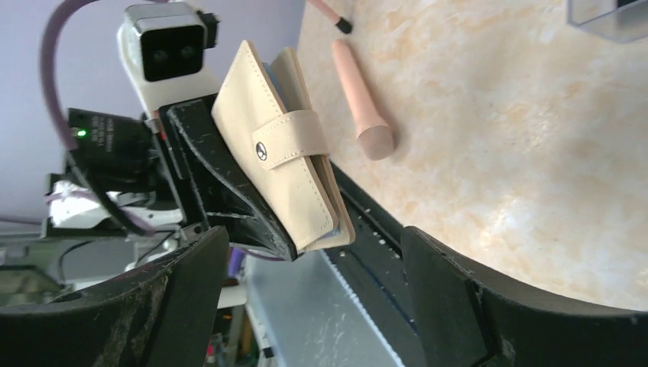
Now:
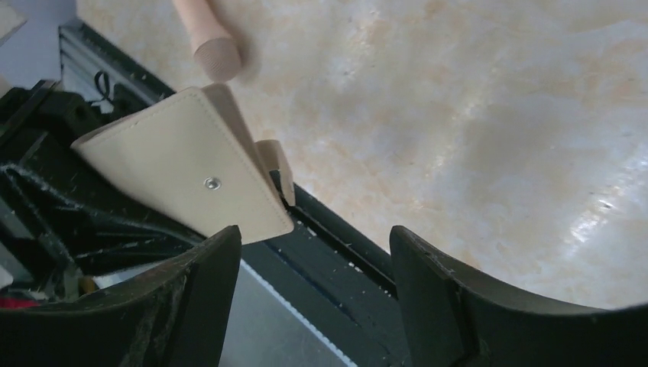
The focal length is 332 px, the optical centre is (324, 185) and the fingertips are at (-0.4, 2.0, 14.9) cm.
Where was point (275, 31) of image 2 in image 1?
[424, 119]
